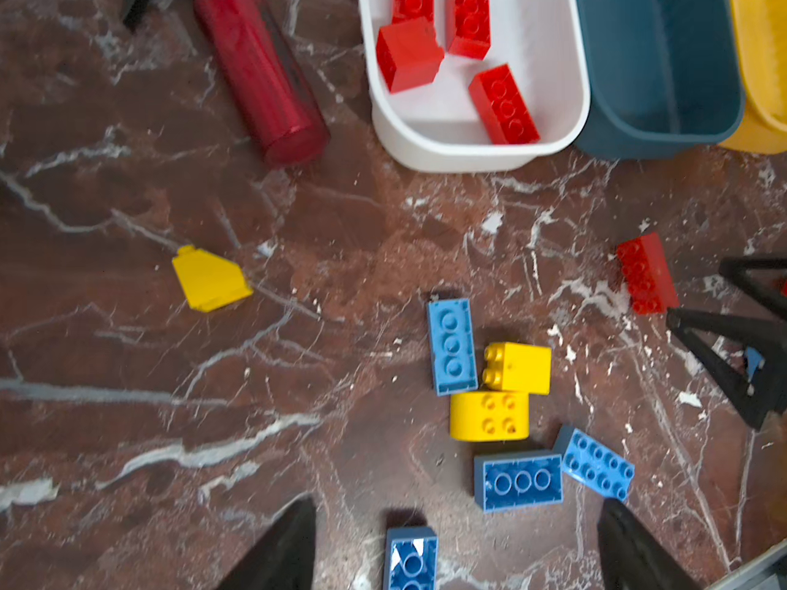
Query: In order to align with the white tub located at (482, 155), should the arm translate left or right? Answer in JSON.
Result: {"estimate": "right"}
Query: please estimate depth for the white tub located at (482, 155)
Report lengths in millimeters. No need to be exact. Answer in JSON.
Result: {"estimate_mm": 274}
